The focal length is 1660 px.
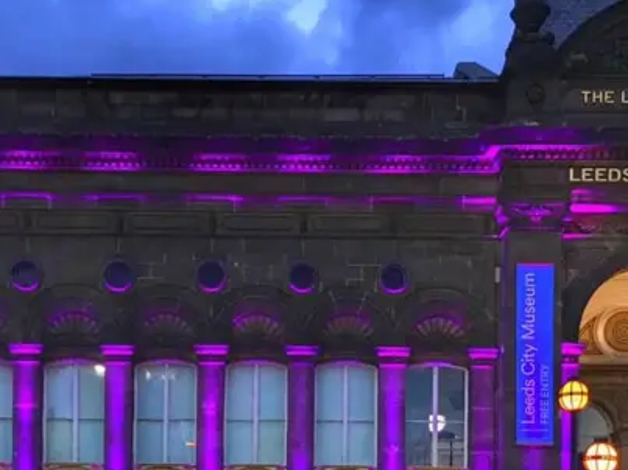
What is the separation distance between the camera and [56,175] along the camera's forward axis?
38.4m

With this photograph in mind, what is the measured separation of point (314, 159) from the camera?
3803 cm

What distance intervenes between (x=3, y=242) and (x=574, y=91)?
13.6 m

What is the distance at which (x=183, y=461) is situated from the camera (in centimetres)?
3839

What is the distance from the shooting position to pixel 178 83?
128ft

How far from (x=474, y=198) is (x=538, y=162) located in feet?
5.83

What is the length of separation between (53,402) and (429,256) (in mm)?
9319

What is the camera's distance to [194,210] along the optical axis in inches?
1517

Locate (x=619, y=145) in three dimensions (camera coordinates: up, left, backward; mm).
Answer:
(2008, -6845, -37102)

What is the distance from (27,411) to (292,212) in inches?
298

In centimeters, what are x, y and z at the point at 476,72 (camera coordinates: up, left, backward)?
(455, -453, -4629)

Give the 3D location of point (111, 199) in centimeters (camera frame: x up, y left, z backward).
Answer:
(81, 468, -3848)

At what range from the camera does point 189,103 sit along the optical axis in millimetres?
38958

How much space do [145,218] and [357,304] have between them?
529cm

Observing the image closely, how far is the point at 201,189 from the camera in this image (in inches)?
1513

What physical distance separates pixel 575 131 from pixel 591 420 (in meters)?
8.32

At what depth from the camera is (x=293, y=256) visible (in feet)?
126

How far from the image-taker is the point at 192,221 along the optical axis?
127ft
